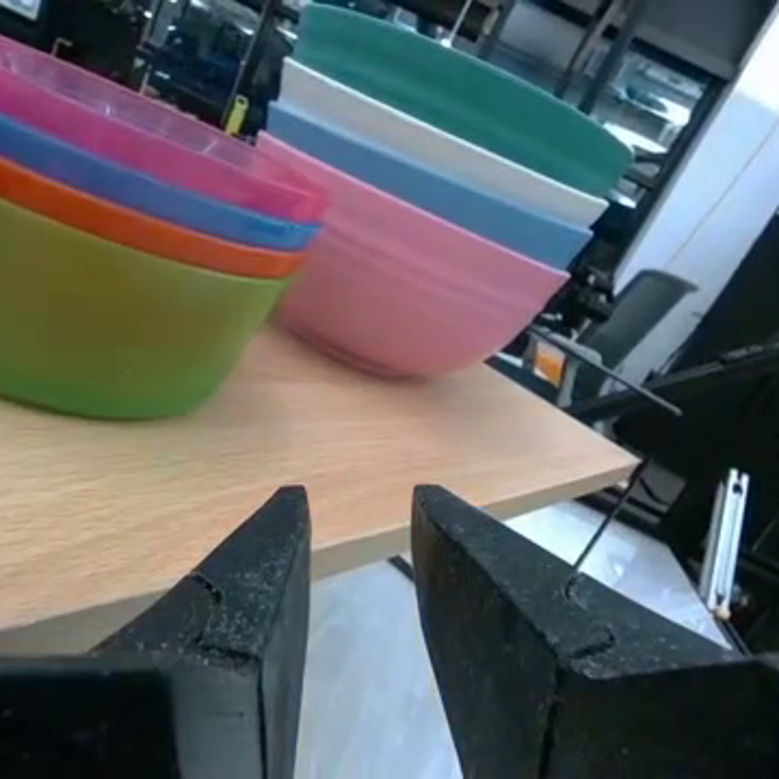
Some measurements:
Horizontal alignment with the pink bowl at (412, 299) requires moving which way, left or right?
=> Right
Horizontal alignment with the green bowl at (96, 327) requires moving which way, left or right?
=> Left
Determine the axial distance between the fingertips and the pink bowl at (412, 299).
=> 16.6cm
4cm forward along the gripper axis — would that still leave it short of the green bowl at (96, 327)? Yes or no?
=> Yes
